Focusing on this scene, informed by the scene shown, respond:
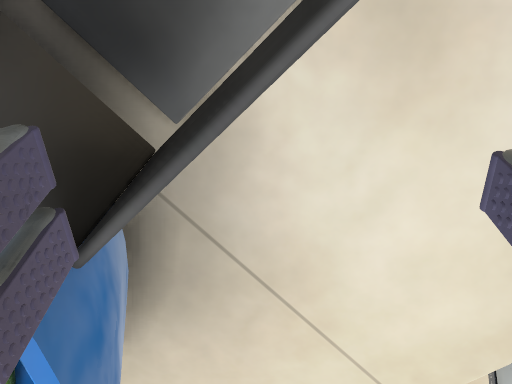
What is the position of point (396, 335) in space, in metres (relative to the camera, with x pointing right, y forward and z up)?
(0.124, 0.409, -0.126)

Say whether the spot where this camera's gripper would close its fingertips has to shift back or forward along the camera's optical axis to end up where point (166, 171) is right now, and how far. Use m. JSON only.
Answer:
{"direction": "forward", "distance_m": 0.028}

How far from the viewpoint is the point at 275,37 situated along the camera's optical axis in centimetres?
18.8

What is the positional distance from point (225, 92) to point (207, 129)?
0.123 feet

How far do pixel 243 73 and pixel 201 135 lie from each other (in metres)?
0.042

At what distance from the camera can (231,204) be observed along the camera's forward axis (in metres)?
0.367

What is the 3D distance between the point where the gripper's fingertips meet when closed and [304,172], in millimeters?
215

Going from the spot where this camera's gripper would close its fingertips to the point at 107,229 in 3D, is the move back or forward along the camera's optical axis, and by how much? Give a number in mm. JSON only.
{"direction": "forward", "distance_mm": 44}

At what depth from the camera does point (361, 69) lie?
0.303 m

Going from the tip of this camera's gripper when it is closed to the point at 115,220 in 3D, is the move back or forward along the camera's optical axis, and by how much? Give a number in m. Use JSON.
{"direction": "forward", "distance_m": 0.042}

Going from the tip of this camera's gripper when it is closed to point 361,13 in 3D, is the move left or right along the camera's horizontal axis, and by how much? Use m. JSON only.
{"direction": "right", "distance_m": 0.061}

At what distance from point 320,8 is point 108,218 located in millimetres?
112

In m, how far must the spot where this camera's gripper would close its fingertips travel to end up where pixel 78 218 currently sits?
0.110

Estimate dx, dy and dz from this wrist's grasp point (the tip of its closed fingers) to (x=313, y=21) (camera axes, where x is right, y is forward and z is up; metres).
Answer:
(0.012, -0.002, 0.047)

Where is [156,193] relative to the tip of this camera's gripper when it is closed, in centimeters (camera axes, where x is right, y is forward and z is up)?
(-4.0, 3.4, -0.2)

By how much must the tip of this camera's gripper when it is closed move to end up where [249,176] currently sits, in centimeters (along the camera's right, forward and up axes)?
(-0.9, 22.0, 1.0)

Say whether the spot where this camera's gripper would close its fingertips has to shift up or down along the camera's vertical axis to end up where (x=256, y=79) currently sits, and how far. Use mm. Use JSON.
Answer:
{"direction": "up", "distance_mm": 33}

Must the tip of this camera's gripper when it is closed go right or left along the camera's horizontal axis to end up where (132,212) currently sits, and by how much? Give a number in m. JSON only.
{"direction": "left", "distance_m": 0.050}

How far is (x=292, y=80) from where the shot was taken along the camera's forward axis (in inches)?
12.31

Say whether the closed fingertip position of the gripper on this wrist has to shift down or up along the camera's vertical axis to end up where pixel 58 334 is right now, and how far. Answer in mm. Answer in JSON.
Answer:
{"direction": "down", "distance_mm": 60}
